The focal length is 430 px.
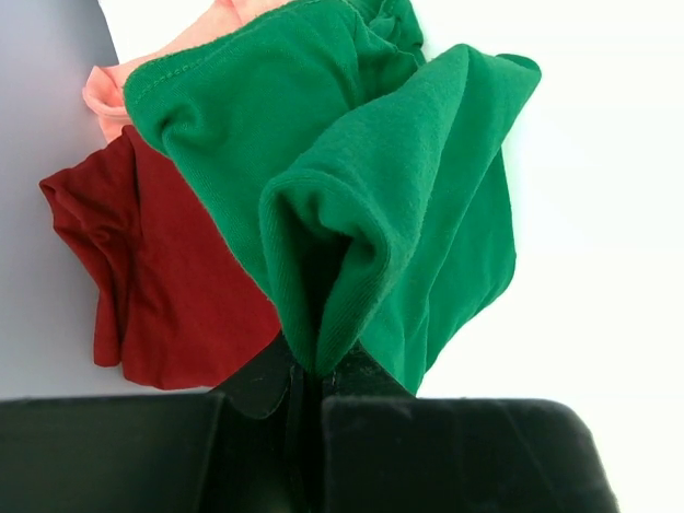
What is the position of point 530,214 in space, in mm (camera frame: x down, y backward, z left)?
(-28, -292, -129)

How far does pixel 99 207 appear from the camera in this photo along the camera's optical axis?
30.6 centimetres

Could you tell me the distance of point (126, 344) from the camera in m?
0.341

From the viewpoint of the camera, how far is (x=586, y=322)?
0.999 feet

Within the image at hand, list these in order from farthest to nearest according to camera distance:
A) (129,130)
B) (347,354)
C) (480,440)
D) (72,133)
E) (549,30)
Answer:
(72,133), (129,130), (549,30), (347,354), (480,440)

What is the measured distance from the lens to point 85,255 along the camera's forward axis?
316 mm

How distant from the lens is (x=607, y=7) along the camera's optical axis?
9.60 inches

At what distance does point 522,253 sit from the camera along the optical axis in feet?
0.991

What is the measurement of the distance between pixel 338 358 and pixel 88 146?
343mm

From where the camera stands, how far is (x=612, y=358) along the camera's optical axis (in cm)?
30.7

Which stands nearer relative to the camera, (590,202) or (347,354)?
(347,354)

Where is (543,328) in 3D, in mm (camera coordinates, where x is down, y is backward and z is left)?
(53, -315, -149)

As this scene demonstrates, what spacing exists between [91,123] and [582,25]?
36.0cm

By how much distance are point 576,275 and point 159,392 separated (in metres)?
0.354

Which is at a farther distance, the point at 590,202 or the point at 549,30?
the point at 590,202

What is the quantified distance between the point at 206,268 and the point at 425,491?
310 mm

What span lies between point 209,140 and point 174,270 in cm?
22.3

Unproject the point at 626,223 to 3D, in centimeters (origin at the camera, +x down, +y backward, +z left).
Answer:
(-2.1, -27.7, -18.6)

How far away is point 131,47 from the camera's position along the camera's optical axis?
1.103 ft

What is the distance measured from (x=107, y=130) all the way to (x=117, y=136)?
14mm

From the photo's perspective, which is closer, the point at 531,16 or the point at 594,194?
the point at 531,16

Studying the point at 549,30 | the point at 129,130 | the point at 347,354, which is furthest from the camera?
the point at 129,130

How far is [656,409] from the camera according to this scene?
30.9cm
